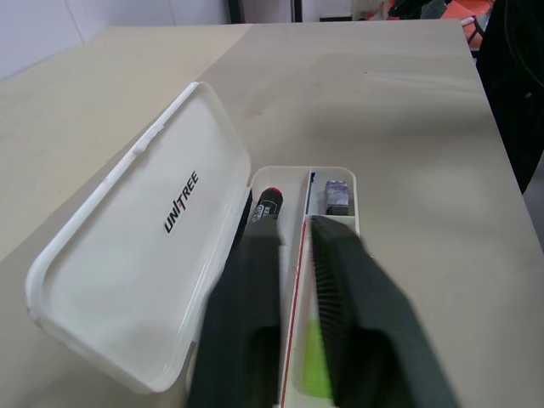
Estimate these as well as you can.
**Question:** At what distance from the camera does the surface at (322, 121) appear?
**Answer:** About 390 millimeters from the camera.

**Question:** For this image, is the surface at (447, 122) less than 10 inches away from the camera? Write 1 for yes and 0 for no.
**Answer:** 0

